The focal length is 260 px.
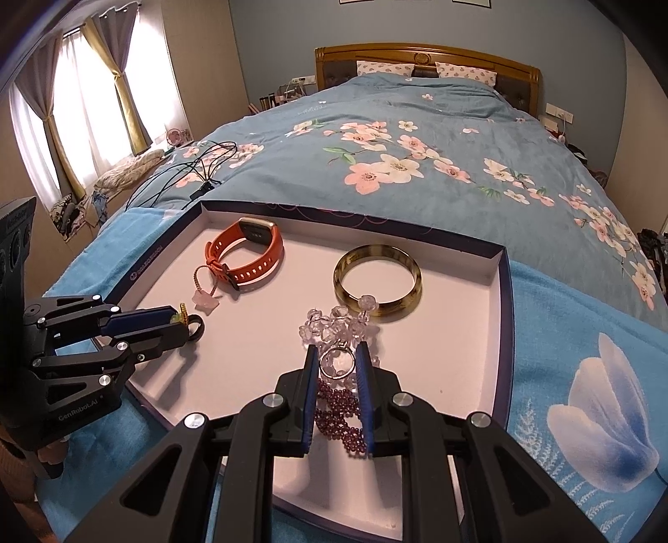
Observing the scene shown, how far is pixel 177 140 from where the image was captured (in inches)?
69.87

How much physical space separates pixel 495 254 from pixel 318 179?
32.6 centimetres

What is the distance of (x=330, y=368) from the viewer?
0.143m

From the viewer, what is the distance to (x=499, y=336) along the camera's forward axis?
0.420 ft

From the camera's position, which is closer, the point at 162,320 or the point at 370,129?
the point at 162,320

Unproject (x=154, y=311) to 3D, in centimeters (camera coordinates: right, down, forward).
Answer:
(-12.5, 1.5, 14.5)

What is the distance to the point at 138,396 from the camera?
0.109m

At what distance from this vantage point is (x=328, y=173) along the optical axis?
408 millimetres

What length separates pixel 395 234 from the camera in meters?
0.185

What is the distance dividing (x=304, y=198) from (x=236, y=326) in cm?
28.2

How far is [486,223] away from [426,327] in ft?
0.850

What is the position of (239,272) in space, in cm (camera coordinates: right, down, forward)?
(-7.2, -1.3, 18.2)

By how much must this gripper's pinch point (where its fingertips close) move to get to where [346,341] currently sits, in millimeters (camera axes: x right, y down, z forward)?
(6, -6, 21)

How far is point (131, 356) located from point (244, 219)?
0.486 feet

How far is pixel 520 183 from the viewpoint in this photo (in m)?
0.463

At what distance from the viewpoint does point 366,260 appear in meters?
0.195

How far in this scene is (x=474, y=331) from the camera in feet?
0.483

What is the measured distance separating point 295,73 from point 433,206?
2.410 metres

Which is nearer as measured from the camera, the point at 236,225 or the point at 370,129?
the point at 236,225

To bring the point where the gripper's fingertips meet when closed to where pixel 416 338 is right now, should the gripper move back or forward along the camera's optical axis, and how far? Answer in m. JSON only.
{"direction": "forward", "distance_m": 0.021}

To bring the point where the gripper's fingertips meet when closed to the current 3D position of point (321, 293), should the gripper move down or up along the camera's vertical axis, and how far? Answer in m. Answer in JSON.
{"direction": "up", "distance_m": 0.034}

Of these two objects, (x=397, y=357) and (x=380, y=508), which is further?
(x=397, y=357)

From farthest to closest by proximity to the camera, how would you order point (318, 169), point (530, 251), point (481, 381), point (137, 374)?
point (318, 169) > point (530, 251) > point (137, 374) > point (481, 381)

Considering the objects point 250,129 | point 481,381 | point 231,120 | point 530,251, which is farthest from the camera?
point 231,120

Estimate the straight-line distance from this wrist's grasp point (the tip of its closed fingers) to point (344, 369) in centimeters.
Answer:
1.5

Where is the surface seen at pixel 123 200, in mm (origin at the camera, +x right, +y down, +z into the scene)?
(-1661, -695, 1403)

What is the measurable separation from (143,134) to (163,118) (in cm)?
31.6
